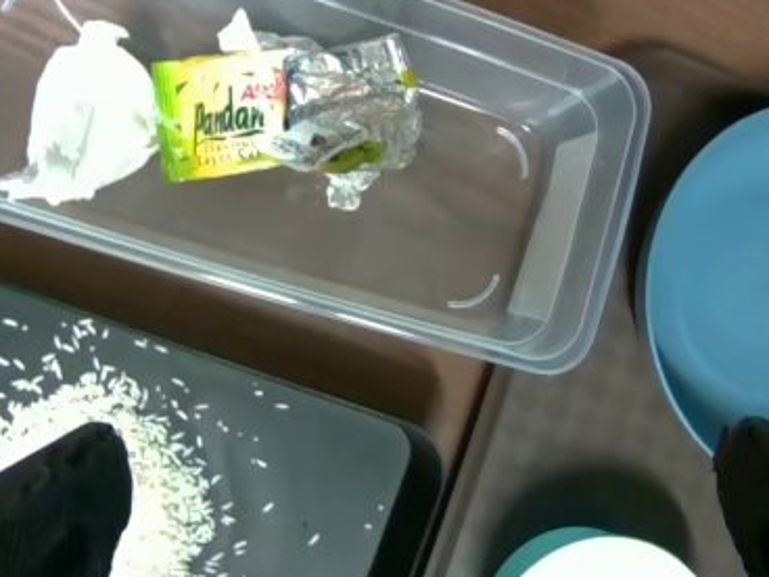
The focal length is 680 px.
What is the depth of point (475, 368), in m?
0.360
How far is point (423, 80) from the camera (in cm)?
35.9
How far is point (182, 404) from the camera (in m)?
0.333
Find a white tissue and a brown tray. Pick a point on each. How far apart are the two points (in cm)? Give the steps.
White tissue: pixel (95, 111), depth ≈ 30.3 cm
Brown tray: pixel (584, 454), depth ≈ 36.4 cm
Difference in the image plane ≈ 29.2 cm
Depth difference = 36.4 - 30.3 = 6.1 cm
Distance = sqrt(difference in the image plane^2 + depth difference^2) = sqrt(29.2^2 + 6.1^2) = 29.8 cm
